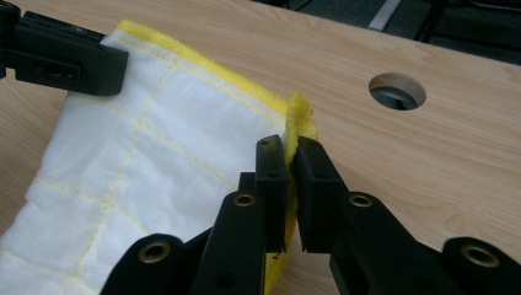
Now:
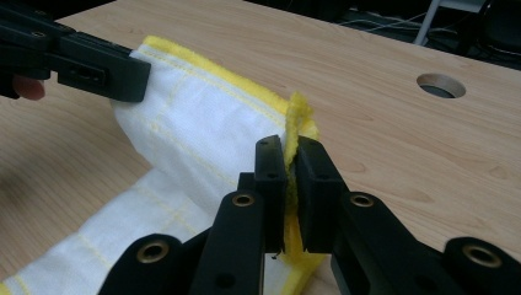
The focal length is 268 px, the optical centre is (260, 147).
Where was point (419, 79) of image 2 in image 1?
[373, 81]
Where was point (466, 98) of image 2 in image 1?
[424, 109]
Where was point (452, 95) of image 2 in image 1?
[411, 101]
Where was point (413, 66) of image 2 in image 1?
[366, 65]
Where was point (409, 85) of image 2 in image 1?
[359, 94]
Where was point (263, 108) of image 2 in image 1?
moved
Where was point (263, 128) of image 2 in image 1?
moved
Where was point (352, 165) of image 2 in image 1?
hidden
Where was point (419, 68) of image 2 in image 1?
[373, 66]
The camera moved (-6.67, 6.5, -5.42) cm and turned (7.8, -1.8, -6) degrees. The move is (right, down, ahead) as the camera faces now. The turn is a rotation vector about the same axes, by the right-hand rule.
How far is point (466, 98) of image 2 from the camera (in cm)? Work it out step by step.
In image 1: (424, 109)
Lens distortion: small
With the camera's turn undone = (424, 109) rotated by (-7.8, 1.8, 6) degrees = (436, 163)
Parallax in y = 163 - 98 = 65 px
Pixels from centre = 163 - 147 = 16 px
Depth = (focal length × move down - pixels from centre × move ahead) / parallax = (268 × 6.5 - 16 × (-5.42)) / 65 = (1742 - (-86.72)) / 65 = 1828.72 / 65 = 28.1 cm
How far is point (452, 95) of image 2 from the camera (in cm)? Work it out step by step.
In image 1: (411, 101)
Lens distortion: small
With the camera's turn undone = (411, 101) rotated by (-7.8, 1.8, 6) degrees = (423, 154)
Parallax in y = 154 - 95 = 59 px
Pixels from centre = 154 - 147 = 7 px
Depth = (focal length × move down - pixels from centre × move ahead) / parallax = (268 × 6.5 - 7 × (-5.42)) / 59 = (1742 - (-37.94)) / 59 = 1779.94 / 59 = 30.2 cm
